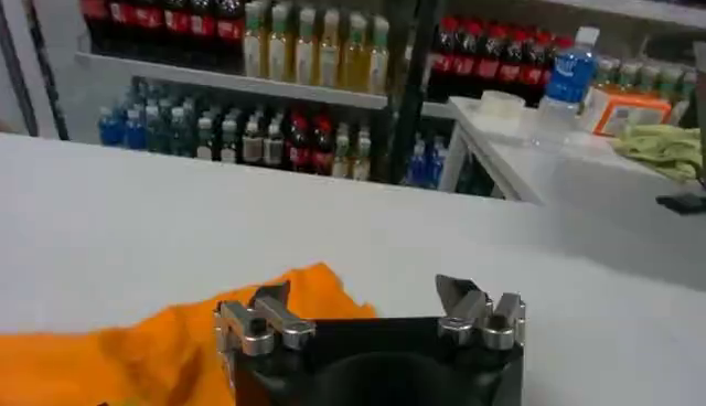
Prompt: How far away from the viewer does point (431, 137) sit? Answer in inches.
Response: about 49.6 in

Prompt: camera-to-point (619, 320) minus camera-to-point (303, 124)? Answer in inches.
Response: about -34.4 in

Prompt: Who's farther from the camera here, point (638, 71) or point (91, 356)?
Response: point (638, 71)

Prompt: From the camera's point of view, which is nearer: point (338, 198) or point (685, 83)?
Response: point (338, 198)

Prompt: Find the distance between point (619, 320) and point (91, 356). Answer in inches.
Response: about 14.4 in

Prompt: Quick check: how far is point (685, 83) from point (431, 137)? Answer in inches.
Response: about 31.0 in

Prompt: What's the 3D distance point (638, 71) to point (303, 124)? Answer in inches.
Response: about 41.8 in

